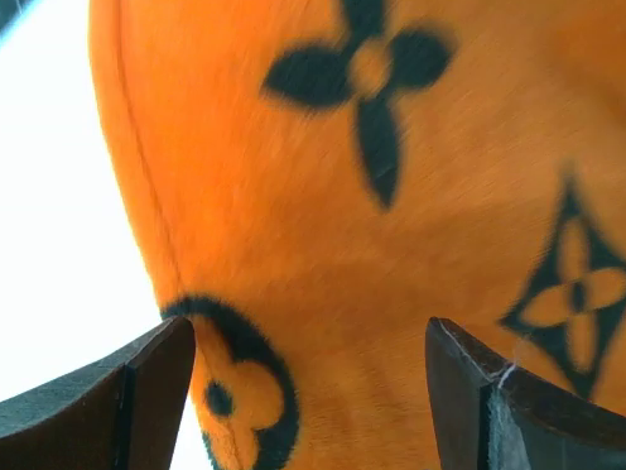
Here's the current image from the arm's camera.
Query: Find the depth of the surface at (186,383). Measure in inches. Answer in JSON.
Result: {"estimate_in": 5.4}
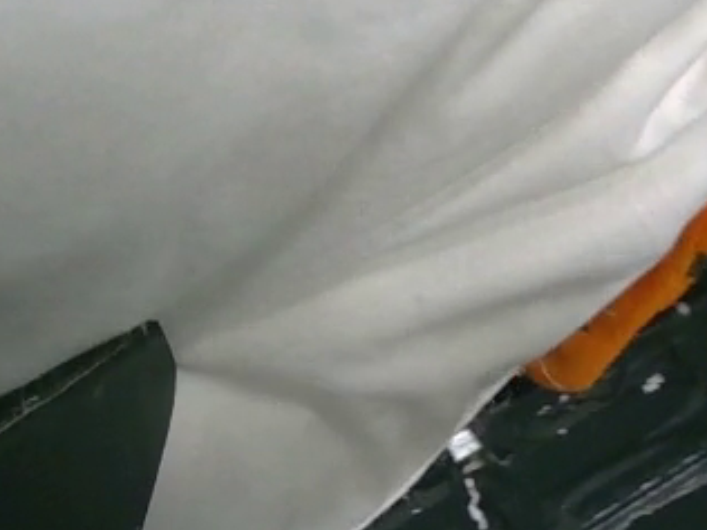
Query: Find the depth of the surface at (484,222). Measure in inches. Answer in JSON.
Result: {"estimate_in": 5.4}
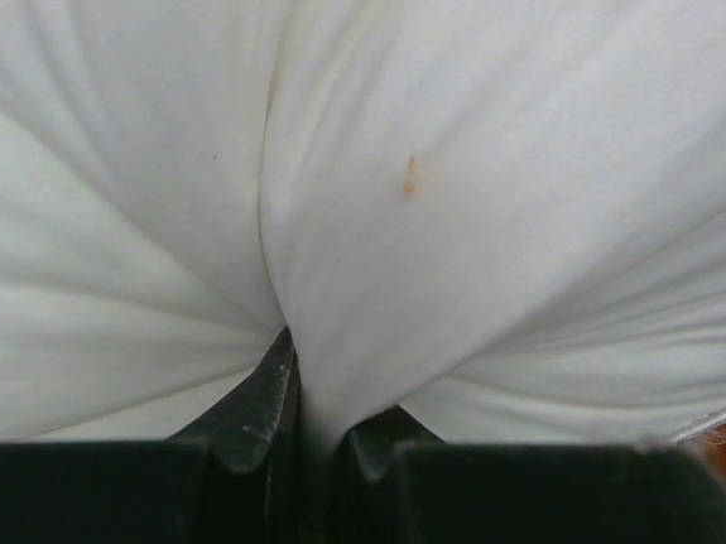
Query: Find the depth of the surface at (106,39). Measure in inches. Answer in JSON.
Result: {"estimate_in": 6.1}
